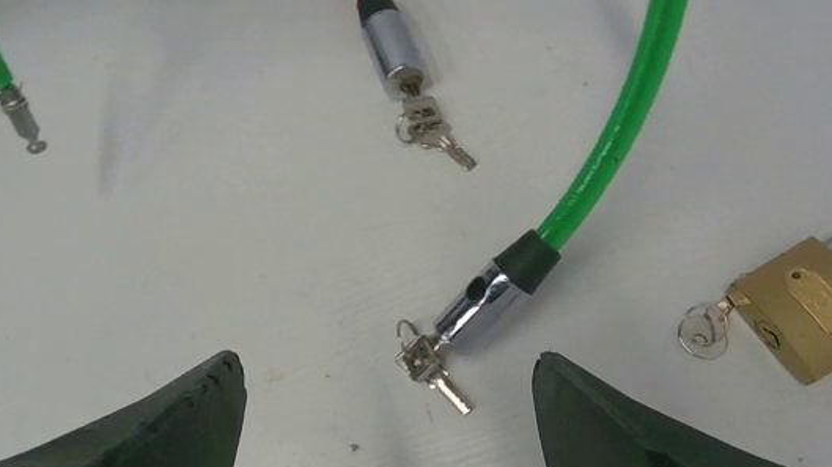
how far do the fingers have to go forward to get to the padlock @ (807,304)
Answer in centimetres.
approx. 6.7 cm
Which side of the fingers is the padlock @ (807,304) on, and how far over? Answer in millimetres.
163 mm to the right
